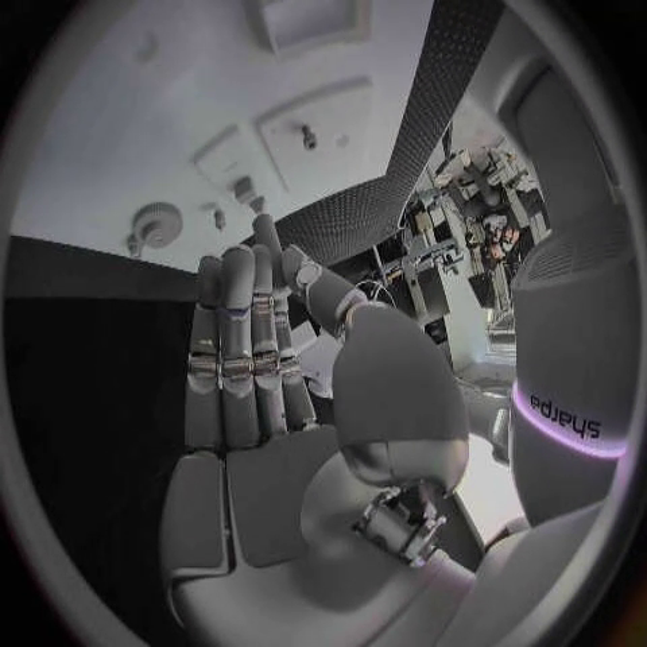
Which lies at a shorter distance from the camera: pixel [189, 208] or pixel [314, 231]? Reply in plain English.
From the camera's viewpoint, the closer of pixel [189, 208] and pixel [314, 231] is pixel [189, 208].
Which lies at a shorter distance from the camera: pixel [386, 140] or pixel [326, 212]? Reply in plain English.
From the camera's viewpoint, the closer of pixel [386, 140] and pixel [326, 212] is pixel [386, 140].
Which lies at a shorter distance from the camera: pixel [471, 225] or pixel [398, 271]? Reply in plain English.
From the camera's viewpoint, the closer of pixel [471, 225] and pixel [398, 271] is pixel [398, 271].
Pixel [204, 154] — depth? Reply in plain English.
From where the picture was taken, pixel [204, 154] is about 4.7 inches away.
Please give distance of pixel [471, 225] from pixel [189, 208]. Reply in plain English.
Measured in 3D, the distance from pixel [471, 225] to pixel [189, 208] is 120.4 inches.
